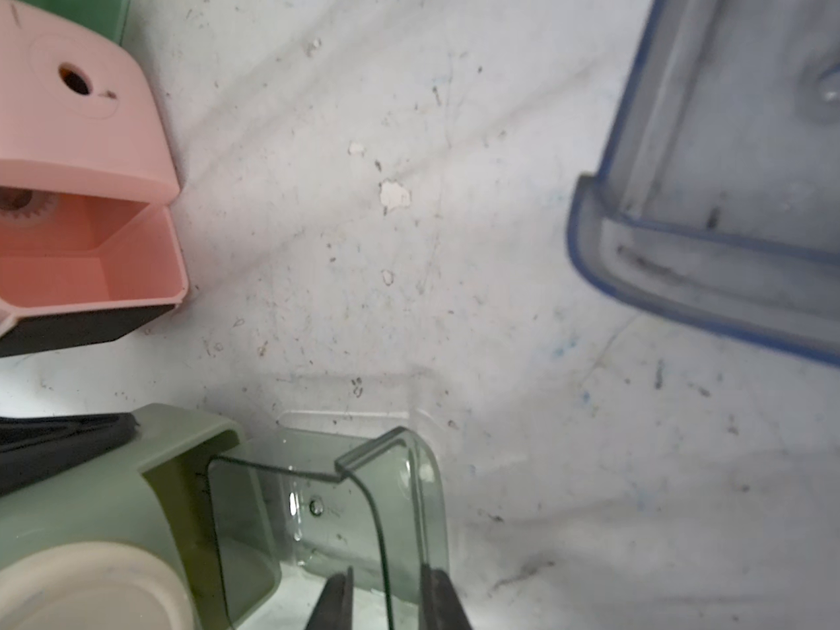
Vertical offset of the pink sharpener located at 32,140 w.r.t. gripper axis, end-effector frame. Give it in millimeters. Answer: up 81 millimeters
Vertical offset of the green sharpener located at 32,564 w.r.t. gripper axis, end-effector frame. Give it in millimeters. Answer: up 17 millimeters
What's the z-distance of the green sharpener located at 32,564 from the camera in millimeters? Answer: 82 millimeters
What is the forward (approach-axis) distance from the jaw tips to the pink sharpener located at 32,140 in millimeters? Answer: 55 millimeters
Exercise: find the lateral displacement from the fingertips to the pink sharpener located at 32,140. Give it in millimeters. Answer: left 89 millimeters
